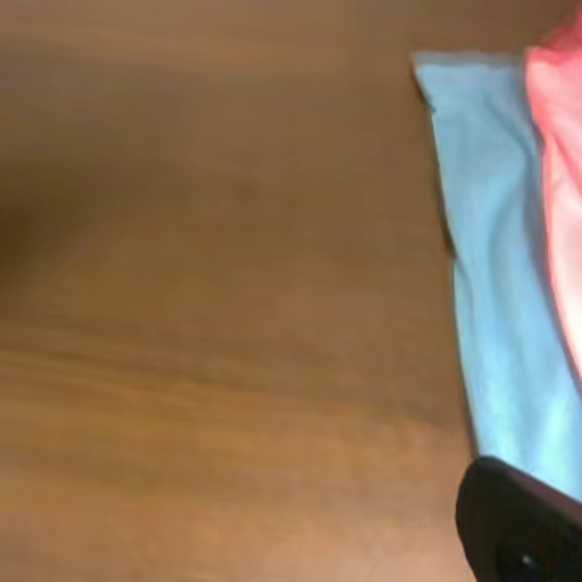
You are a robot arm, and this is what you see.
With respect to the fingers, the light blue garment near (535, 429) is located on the right.
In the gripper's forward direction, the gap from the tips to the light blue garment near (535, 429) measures 8 in.
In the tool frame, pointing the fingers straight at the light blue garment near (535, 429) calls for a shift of 8 in to the right and 6 in down.
